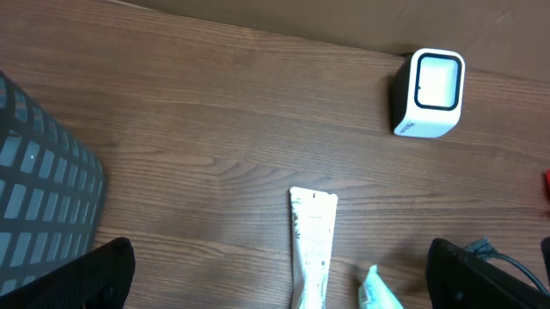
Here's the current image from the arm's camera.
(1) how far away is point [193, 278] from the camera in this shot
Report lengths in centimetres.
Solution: approximately 38.3 centimetres
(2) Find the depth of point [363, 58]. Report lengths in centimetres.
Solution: approximately 52.0 centimetres
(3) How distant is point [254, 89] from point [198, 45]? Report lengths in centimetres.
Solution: approximately 13.1 centimetres
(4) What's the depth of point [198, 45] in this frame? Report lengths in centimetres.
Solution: approximately 49.3 centimetres
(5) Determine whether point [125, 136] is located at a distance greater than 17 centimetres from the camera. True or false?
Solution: true
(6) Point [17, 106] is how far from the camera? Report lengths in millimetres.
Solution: approximately 213 millimetres
